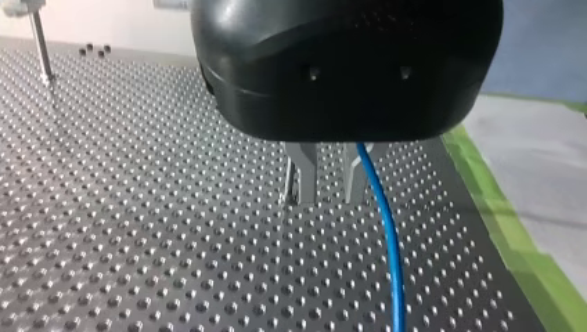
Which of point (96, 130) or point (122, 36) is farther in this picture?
point (122, 36)

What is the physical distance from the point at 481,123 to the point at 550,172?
131 millimetres

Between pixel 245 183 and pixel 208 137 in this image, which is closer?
pixel 245 183

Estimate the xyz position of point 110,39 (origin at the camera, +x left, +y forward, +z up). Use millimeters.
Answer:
(512, 1150, 381)

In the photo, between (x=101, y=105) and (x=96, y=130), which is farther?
(x=101, y=105)

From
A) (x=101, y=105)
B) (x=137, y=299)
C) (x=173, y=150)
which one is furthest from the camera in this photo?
(x=101, y=105)

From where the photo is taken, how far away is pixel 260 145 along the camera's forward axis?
50.0 cm

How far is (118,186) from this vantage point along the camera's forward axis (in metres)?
0.40

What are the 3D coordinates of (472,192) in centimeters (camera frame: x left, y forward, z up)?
(-19.3, 46.7, -1.5)

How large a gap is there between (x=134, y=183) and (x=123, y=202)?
1.18 inches

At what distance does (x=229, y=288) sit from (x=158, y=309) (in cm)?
5.1

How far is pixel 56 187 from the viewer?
0.39 meters

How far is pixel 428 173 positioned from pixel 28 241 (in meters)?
0.40

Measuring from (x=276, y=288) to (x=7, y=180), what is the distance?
0.28 m

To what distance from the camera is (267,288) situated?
31.9cm

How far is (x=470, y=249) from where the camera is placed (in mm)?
383

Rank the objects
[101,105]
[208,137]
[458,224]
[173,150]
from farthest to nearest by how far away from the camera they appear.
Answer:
[101,105], [208,137], [173,150], [458,224]

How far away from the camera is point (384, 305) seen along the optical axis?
31.8 centimetres

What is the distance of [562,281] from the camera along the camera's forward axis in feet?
1.19

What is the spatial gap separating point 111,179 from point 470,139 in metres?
0.46

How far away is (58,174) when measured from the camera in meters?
0.41

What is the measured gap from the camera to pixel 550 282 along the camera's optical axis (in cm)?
35.9

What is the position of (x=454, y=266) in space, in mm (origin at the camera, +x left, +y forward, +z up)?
(-135, 364, -75)
